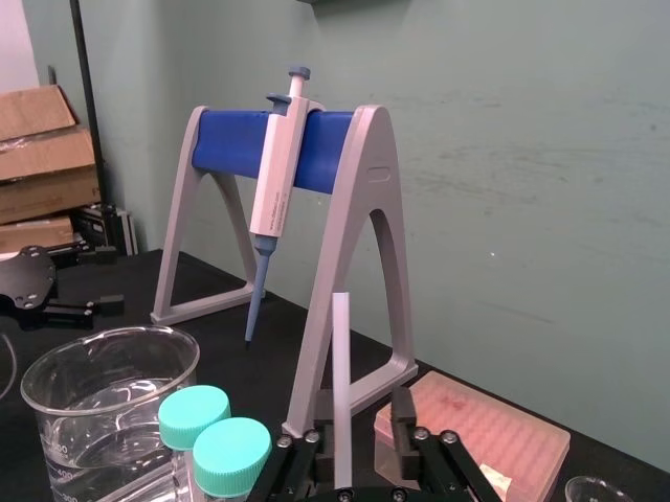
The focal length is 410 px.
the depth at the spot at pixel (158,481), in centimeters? 22.0 centimeters.
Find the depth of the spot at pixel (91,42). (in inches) 60.0 inches.
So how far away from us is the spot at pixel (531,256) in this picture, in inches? 25.1 inches.
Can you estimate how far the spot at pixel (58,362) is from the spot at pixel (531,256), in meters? 0.612 meters.
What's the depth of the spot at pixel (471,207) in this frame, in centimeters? 68.4 centimeters.
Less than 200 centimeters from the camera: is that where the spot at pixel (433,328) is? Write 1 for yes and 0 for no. 1
